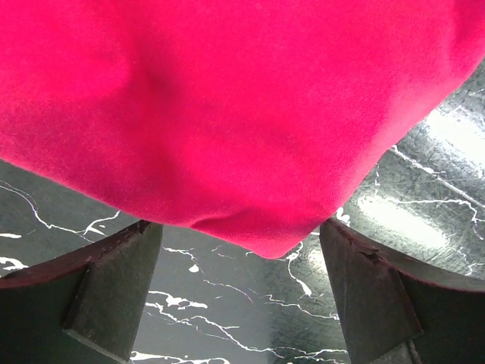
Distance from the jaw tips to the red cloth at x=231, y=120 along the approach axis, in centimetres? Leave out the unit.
0.6

